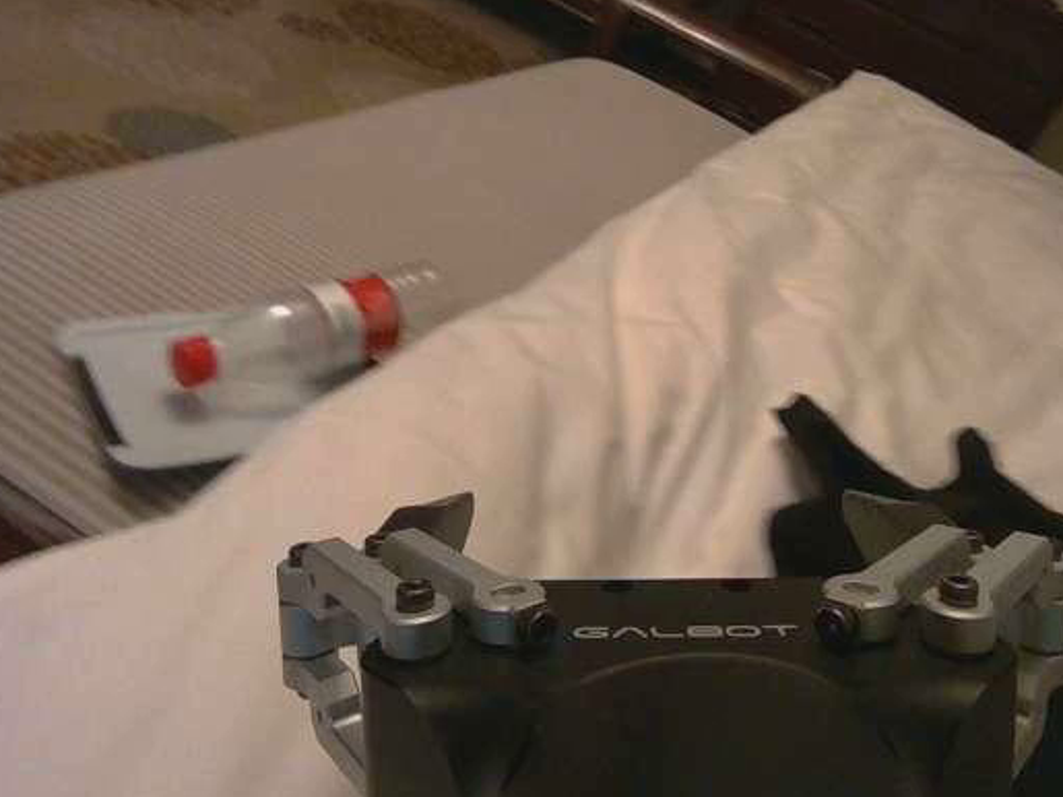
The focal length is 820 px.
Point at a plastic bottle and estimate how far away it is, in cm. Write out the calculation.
Position in the image: (263, 362)
Edges: (189, 389), (445, 290)
Size in pixels = sqrt((445 - 189)^2 + (389 - 290)^2) = 274 px
Physical size: about 19.3 cm
Depth = focal length * physical size / size in pixels = 820 * 19.3 / 274 = 57.8 cm
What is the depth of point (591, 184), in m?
1.07
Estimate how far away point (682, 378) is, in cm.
44.7
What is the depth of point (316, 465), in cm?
29.3
